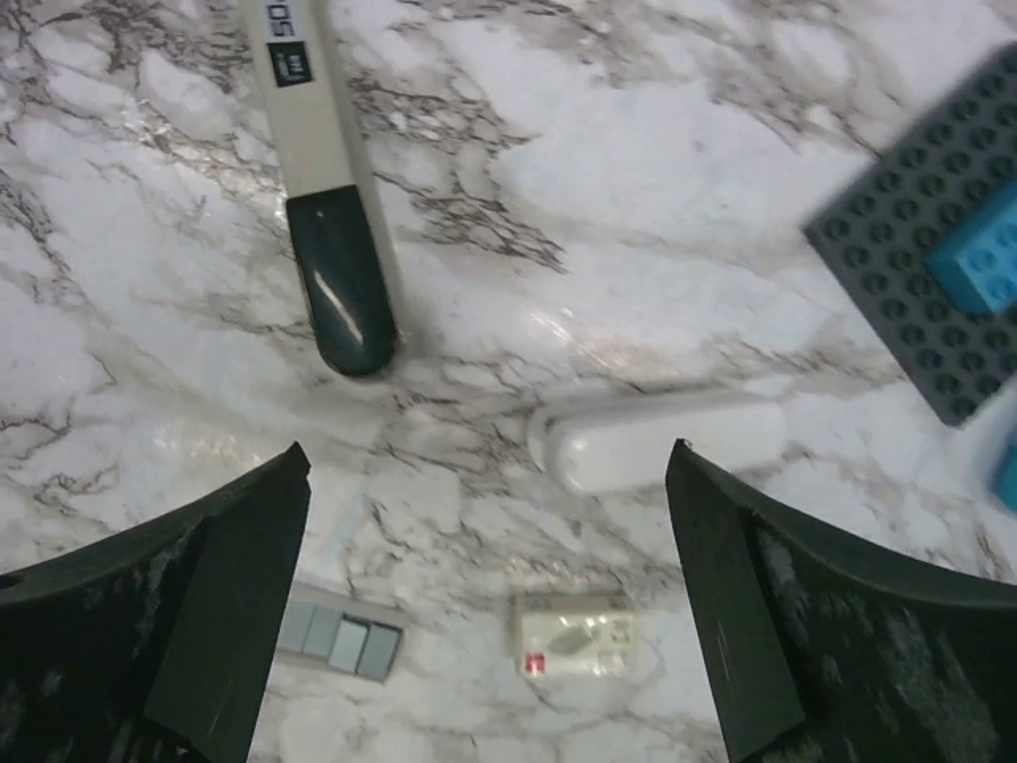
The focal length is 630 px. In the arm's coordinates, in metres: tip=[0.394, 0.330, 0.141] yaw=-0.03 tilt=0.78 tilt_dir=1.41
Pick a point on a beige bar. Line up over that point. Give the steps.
Beige bar: at (315, 129)
Spot straight below the gripper: (459, 401)
Gap right in the image ≈ -0.050 m
Gap up in the image ≈ 0.100 m
Image right, in the arm's axes = (cos(yaw), sin(yaw)) = (cos(-0.03), sin(-0.03)) = (1.000, -0.030)
Image up, in the arm's axes = (-sin(yaw), cos(yaw)) = (0.030, 1.000)
Move = gap right · image right + gap up · image up = -0.050 · (1.000, -0.030) + 0.100 · (0.030, 1.000) = (-0.047, 0.102) m
Target = tip + move = (0.394, 0.330) + (-0.047, 0.102) = (0.347, 0.432) m
Length of the move = √((-0.047)² + 0.102²) = 0.112 m
Lined up before the move (within 0.02 m)? 0.112 ≥ 0.02, so no
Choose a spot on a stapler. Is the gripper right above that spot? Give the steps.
Stapler: at (320, 159)
Spot straight below the gripper: (459, 401)
Gap right in the image ≈ -0.049 m
Gap up in the image ≈ 0.089 m
Image right, in the arm's axes = (cos(yaw), sin(yaw)) = (cos(-0.03), sin(-0.03)) = (1.000, -0.030)
Image up, in the arm's axes = (-sin(yaw), cos(yaw)) = (0.030, 1.000)
Move = gap right · image right + gap up · image up = -0.049 · (1.000, -0.030) + 0.089 · (0.030, 1.000) = (-0.046, 0.090) m
Target = tip + move = (0.394, 0.330) + (-0.046, 0.090) = (0.348, 0.420) m
Length of the move = √((-0.046)² + 0.090²) = 0.101 m
Lined up (within 0.02 m)? 0.101 ≥ 0.02, so no
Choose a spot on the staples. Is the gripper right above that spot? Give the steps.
Staples: at (337, 641)
Spot straight below the gripper: (459, 401)
Gap right in the image ≈ -0.056 m
Gap up in the image ≈ -0.104 m
Image right, in the arm's axes = (cos(yaw), sin(yaw)) = (cos(-0.03), sin(-0.03)) = (1.000, -0.030)
Image up, in the arm's axes = (-sin(yaw), cos(yaw)) = (0.030, 1.000)
Move = gap right · image right + gap up · image up = -0.056 · (1.000, -0.030) + (-0.104) · (0.030, 1.000) = (-0.059, -0.102) m
Target = tip + move = (0.394, 0.330) + (-0.059, -0.102) = (0.335, 0.228) m
Length of the move = √((-0.059)² + (-0.102)²) = 0.118 m
Lined up (within 0.02 m)? 0.118 ≥ 0.02, so no
